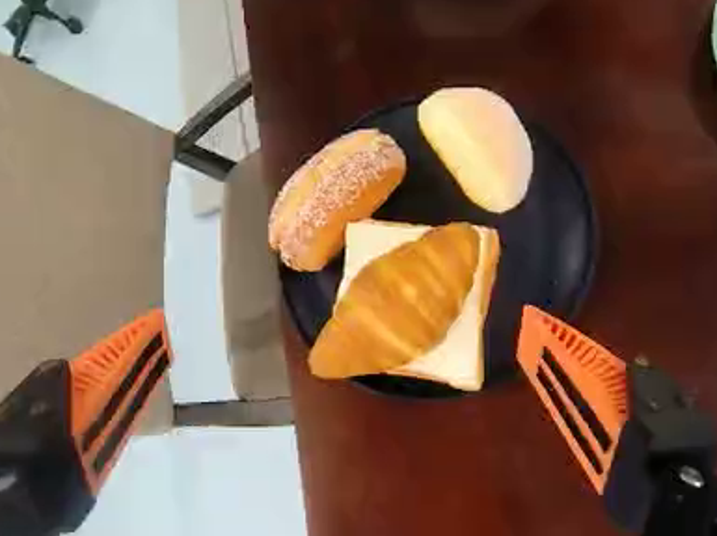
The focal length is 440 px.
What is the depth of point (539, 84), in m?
0.375
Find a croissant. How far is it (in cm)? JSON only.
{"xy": [397, 306], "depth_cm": 27.3}
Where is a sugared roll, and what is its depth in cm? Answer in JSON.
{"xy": [339, 196], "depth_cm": 34.8}
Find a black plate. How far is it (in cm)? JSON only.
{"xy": [561, 231], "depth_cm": 32.0}
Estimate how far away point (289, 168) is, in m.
0.456
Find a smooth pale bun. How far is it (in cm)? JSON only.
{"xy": [475, 149], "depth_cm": 31.7}
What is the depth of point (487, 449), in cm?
30.2
